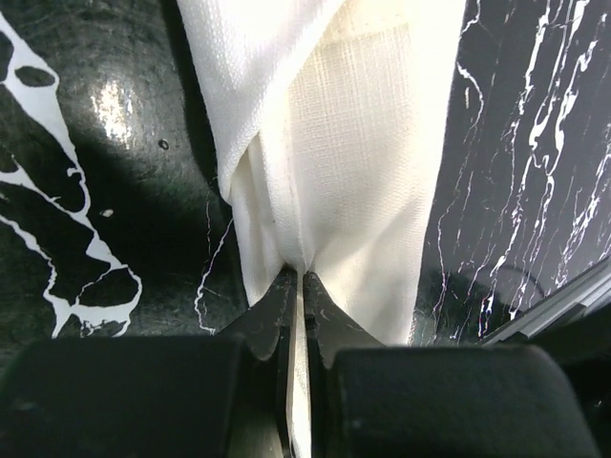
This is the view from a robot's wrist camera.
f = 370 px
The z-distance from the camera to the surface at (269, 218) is 0.13 m.
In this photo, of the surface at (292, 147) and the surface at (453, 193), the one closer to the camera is the surface at (292, 147).
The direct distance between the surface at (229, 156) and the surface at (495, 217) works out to 0.22 m.
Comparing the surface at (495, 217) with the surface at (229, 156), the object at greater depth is the surface at (495, 217).
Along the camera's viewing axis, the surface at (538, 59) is 0.23 m out.
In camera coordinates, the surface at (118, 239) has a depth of 0.11 m.
